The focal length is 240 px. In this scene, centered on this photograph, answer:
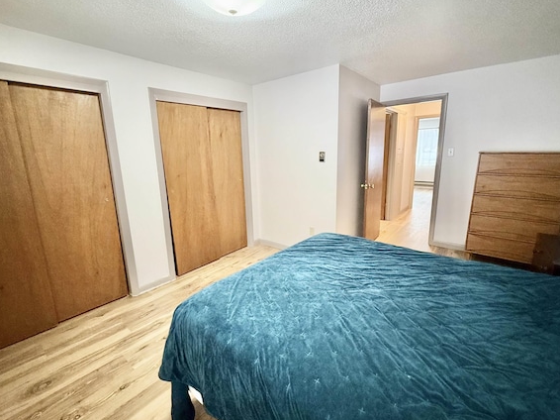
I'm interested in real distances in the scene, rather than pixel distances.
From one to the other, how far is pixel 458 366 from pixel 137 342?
2088 millimetres

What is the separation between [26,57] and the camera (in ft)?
5.67

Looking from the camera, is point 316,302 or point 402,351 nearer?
point 402,351

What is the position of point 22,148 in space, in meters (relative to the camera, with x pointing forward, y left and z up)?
(1.81, 1.97, 0.48)

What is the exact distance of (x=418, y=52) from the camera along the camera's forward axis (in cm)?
232

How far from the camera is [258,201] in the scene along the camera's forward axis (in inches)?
147

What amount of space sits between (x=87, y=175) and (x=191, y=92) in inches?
54.3

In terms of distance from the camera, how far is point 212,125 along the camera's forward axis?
2.98 meters

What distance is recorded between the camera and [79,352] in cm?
183

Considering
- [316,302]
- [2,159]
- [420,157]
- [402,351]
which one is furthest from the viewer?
[420,157]

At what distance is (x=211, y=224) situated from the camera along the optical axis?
3.17m

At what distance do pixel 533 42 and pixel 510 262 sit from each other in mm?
2371

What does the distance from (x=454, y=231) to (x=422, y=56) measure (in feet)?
7.44

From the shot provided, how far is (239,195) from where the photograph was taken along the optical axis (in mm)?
3511

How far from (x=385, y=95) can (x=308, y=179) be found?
6.19 feet

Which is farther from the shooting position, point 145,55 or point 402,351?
point 145,55

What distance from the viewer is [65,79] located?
1.92m

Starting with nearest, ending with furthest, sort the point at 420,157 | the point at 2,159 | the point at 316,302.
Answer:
the point at 316,302 < the point at 2,159 < the point at 420,157

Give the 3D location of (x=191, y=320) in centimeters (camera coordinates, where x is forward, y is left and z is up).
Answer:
(118, 43, -53)

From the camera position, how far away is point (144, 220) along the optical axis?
2508mm

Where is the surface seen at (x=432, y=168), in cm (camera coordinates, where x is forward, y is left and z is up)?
(814, -519, 142)

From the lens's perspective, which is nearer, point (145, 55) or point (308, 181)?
point (145, 55)

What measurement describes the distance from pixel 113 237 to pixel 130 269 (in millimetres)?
371
